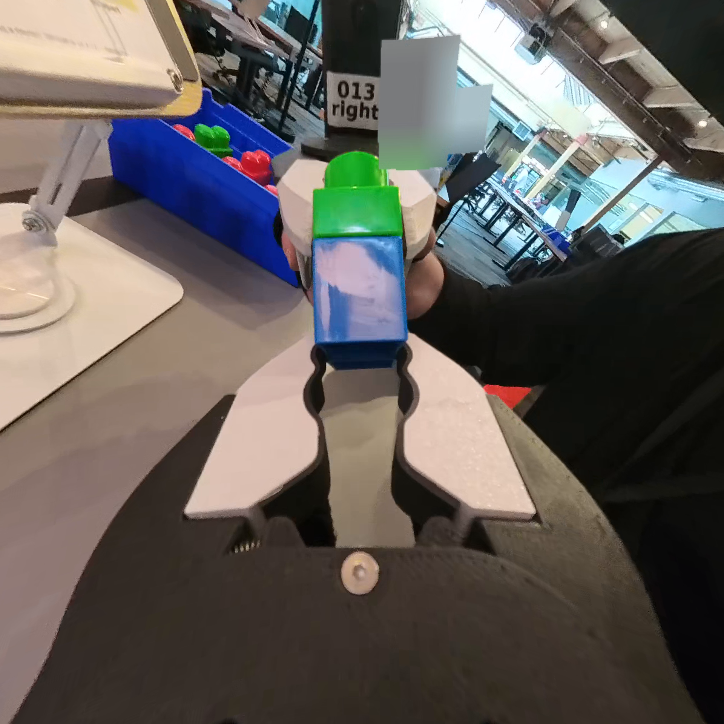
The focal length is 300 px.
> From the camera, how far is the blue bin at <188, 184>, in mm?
Somewhere near 366 millimetres.
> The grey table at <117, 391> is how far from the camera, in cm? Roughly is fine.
About 23 centimetres from the camera.
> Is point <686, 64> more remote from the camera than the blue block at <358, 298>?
yes
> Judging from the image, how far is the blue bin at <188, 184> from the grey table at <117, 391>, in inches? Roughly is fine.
That's roughly 11 inches.
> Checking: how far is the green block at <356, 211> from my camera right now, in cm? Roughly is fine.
Somewhere near 11 centimetres.
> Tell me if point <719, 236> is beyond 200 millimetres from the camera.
yes
